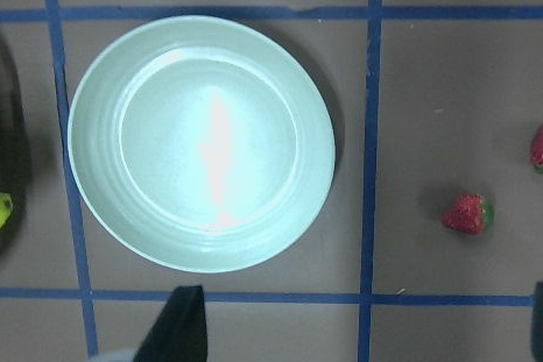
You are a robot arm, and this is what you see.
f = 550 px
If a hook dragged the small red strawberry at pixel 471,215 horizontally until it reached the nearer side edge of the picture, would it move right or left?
right
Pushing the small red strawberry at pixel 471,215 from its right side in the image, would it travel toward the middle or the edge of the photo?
the middle
